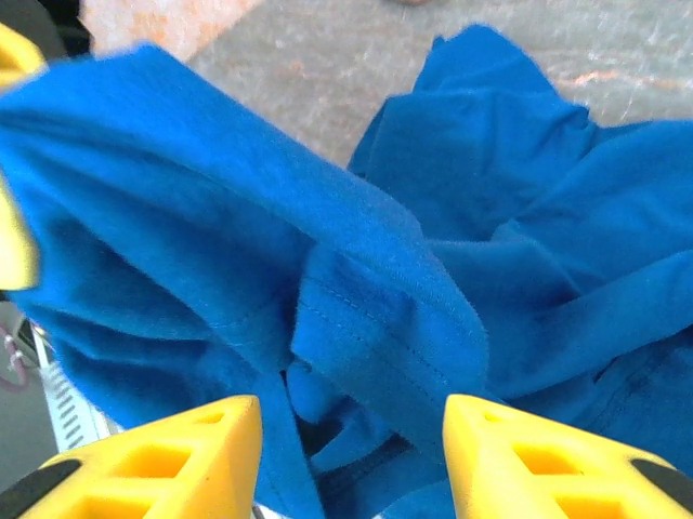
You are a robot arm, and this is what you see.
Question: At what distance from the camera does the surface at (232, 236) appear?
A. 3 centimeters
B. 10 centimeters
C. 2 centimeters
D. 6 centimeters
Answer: B

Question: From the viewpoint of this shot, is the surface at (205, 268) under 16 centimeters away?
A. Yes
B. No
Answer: A

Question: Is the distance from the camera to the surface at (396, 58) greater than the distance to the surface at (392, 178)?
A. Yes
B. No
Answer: A

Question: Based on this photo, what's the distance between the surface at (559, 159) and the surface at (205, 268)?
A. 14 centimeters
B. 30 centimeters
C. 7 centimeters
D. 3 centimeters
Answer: B

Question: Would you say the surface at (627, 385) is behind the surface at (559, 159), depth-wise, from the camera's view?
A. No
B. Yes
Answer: A

